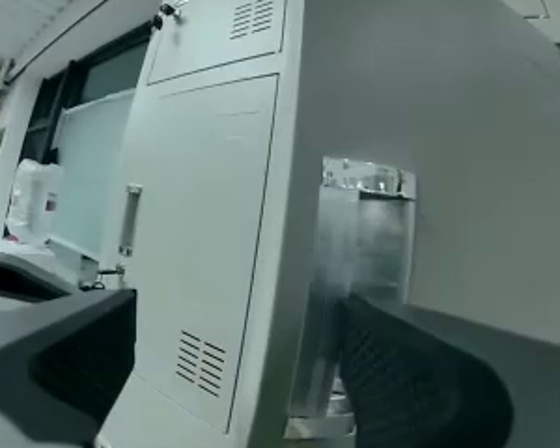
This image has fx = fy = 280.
Q: Need depth of pixel (116, 56) from the camera.
[A] 77.4 inches [B] 38.3 inches
A: [A] 77.4 inches
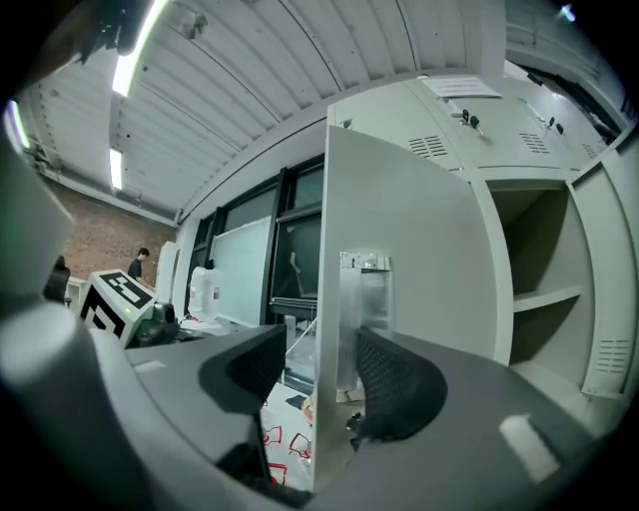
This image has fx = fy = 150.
Q: Need depth of pixel (305, 274) from the camera.
[A] 55.5 inches [B] 111.6 inches [C] 13.7 inches [D] 27.6 inches
A: [A] 55.5 inches
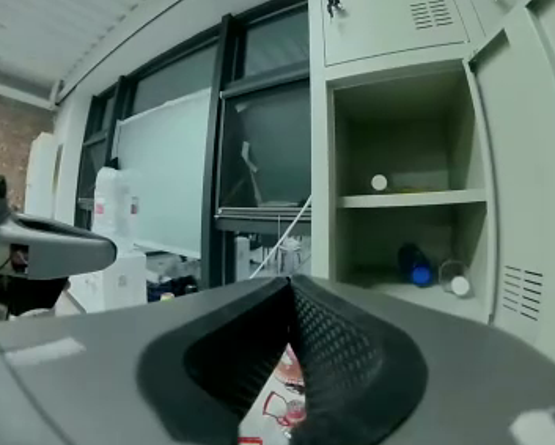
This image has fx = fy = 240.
Q: Need depth of pixel (282, 38) from the camera.
[A] 13.9 inches [B] 51.6 inches [C] 26.8 inches
A: [B] 51.6 inches
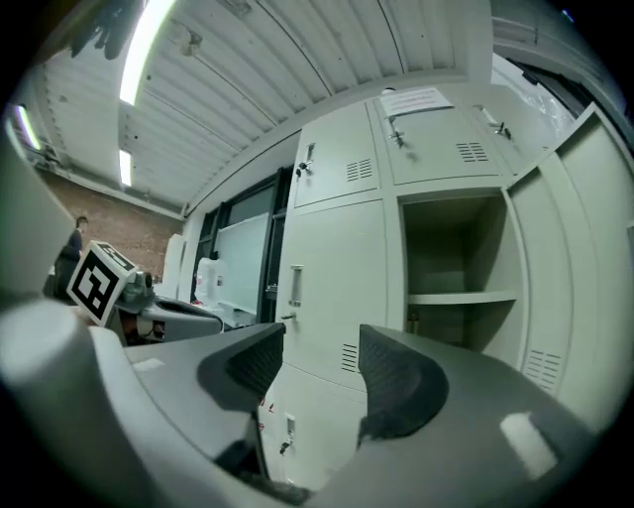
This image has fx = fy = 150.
Q: Need depth of the closed door @ (333, 288) from the camera.
[A] 4.4 inches [B] 12.7 inches [C] 6.3 inches [D] 8.9 inches
A: [B] 12.7 inches
